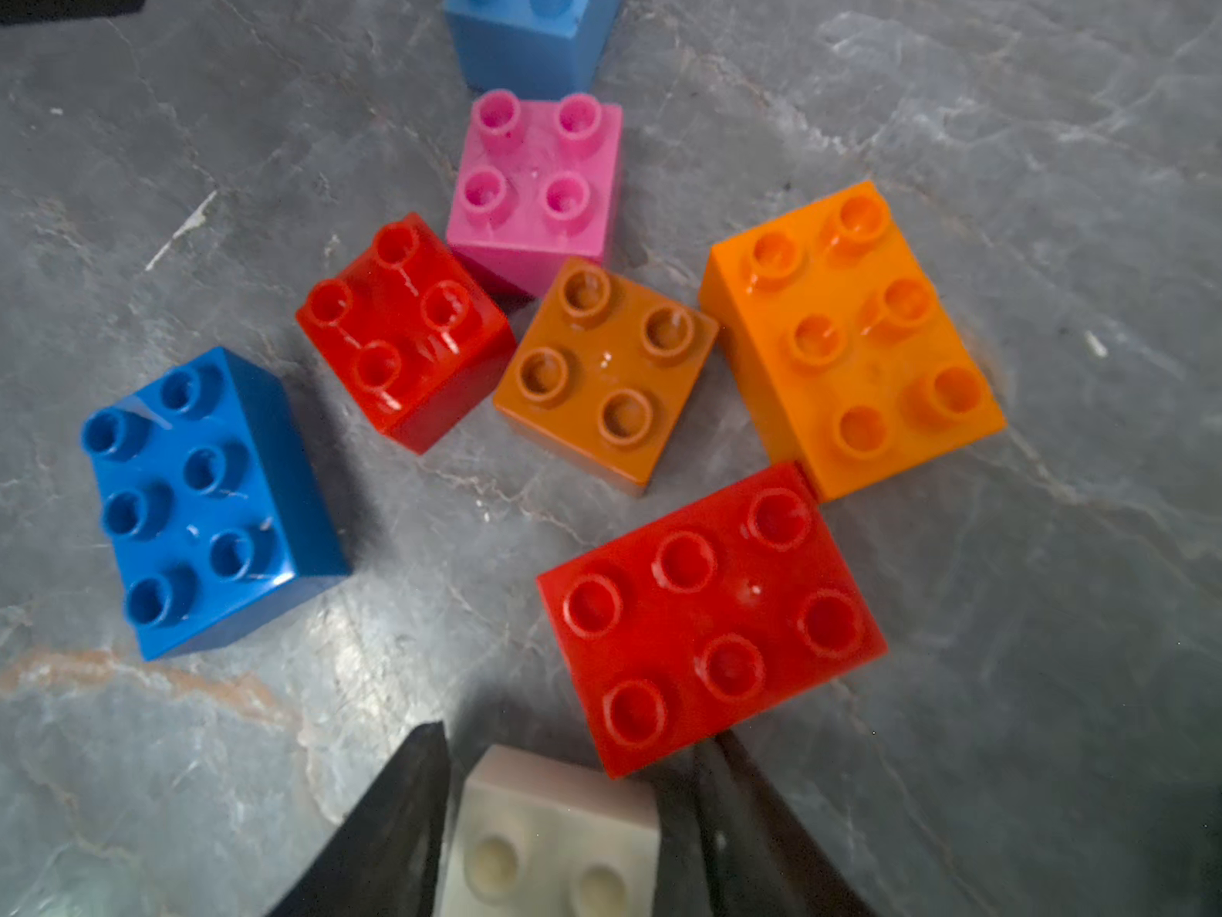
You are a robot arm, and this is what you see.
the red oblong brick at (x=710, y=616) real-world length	5 cm.
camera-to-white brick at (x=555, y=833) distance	8 cm.
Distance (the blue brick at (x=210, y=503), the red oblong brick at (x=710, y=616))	9 cm.
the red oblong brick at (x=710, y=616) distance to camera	8 cm.
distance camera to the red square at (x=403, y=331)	10 cm.
